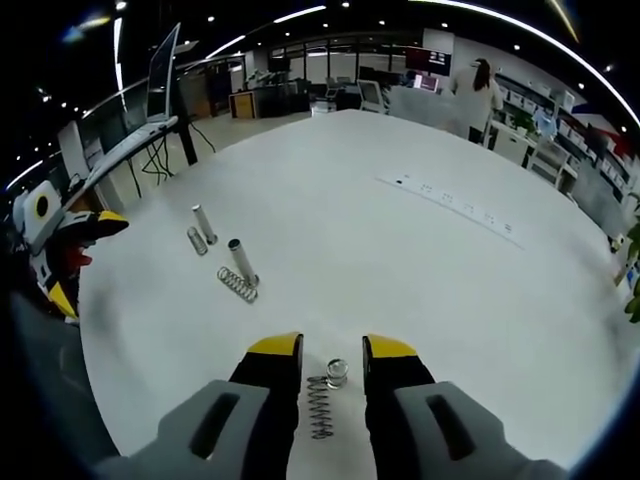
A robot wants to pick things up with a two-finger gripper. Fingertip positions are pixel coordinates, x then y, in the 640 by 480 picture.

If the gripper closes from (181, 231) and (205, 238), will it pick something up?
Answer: No

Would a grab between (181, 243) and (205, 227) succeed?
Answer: Yes

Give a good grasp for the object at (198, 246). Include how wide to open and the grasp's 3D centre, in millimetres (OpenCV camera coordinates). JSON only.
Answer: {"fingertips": [[184, 241], [203, 229]], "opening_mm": 34, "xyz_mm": [-192, -13, 259]}

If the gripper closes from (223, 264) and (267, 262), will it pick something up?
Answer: Yes

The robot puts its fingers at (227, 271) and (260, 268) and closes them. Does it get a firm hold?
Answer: Yes

